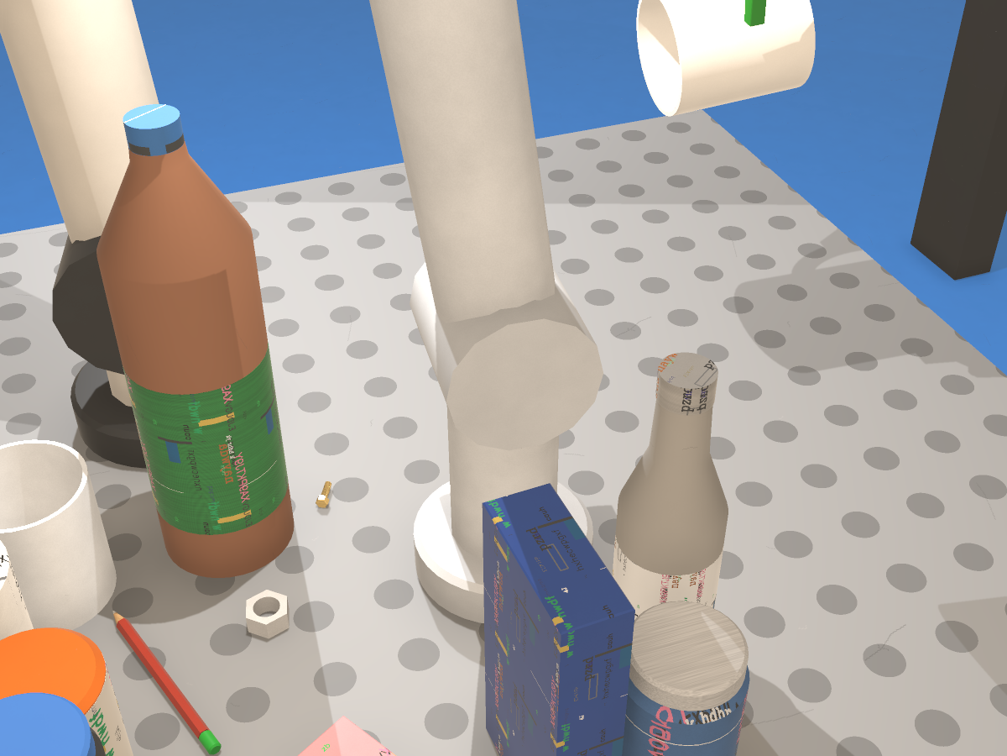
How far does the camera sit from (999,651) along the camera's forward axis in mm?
778

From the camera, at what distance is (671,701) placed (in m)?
0.602

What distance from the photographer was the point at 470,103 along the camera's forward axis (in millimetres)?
594

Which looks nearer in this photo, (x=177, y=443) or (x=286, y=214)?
(x=177, y=443)

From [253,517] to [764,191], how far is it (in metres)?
0.659

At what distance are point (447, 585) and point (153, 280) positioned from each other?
0.262m

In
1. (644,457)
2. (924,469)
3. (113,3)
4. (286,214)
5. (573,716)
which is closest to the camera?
(573,716)

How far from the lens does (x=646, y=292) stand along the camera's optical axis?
1.095 metres

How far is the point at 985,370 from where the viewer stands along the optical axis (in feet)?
3.299

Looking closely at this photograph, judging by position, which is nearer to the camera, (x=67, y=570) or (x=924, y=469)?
(x=67, y=570)

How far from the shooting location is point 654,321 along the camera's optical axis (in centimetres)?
106.0

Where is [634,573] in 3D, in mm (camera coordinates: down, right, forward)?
(107, 72, 683)

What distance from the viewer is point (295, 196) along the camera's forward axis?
1229 millimetres

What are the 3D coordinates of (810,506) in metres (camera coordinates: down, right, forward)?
(0.091, 0.216, 0.880)

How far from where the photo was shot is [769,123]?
3.147 meters

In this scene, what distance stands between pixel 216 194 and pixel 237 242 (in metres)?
0.029

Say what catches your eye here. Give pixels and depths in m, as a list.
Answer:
- bolt (323, 497): 0.877 m
- nut (264, 606): 0.801 m

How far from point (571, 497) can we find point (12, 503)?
1.204 feet
